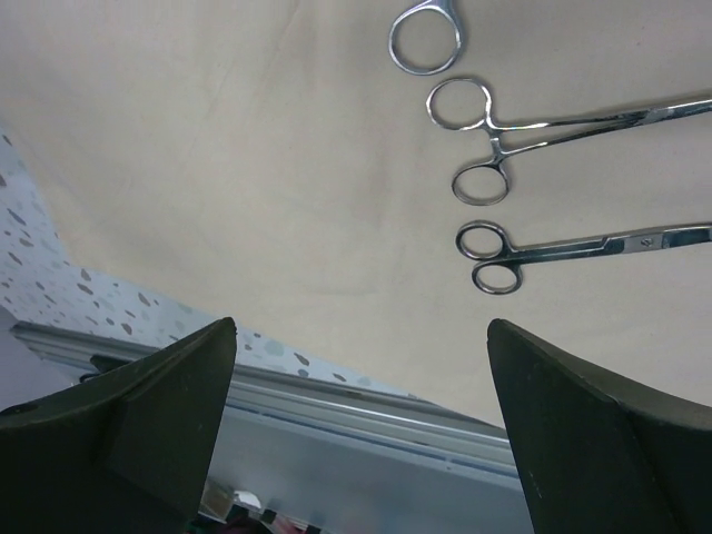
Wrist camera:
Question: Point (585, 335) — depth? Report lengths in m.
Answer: 0.255 m.

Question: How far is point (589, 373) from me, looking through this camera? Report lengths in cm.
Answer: I'd say 9.5 cm.

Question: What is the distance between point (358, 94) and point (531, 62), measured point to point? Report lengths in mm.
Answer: About 76 mm apart.

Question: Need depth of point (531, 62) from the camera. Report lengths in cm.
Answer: It's about 16.8 cm away.

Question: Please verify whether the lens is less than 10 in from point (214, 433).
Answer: Yes.

